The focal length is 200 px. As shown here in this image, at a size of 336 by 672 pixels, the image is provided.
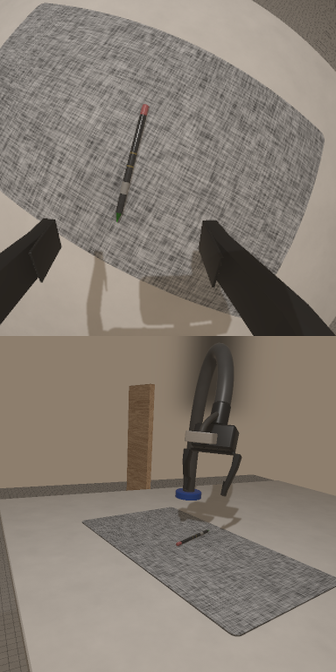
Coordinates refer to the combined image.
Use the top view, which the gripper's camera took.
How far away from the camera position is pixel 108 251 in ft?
0.649

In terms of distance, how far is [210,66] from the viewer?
0.236 metres

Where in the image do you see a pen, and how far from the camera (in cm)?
(132, 161), 20.4 cm

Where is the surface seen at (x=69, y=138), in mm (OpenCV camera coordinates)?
(-109, -34, 206)

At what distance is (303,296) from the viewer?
22.1 centimetres

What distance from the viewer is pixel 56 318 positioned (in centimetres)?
18.0

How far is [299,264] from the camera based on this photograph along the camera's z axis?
0.739 feet

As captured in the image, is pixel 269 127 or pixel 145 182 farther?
pixel 269 127

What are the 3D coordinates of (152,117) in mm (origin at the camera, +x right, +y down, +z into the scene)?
(-17, -57, 220)

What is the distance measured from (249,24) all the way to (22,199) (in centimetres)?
42.0

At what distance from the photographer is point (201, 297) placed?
0.203 m

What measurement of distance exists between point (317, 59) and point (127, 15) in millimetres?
344

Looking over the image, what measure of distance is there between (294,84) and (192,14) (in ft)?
0.616

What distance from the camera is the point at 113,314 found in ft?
0.627

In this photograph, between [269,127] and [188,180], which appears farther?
[269,127]

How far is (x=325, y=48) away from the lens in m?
1.479

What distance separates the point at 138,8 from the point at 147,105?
18.0 centimetres
